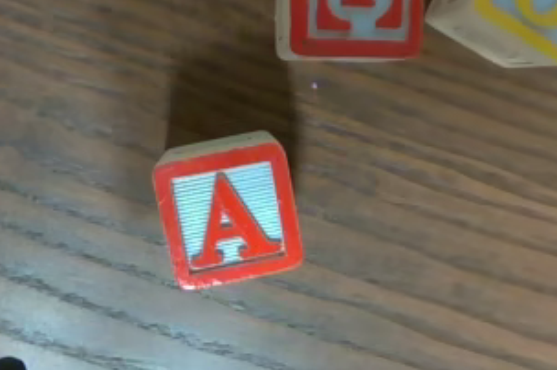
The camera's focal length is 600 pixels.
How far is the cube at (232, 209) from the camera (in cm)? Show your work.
Actual span ≈ 2.9 cm
Edge pixels: (163, 223), (293, 197)
Apparent span = √((293 - 163)² + (223 - 197)²) = 133 px
Depth = focal length × actual span / apparent span = 600 × 2.9 / 133 = 13.1 cm
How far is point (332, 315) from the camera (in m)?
0.173
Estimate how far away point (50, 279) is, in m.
0.161
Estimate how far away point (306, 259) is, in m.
0.169
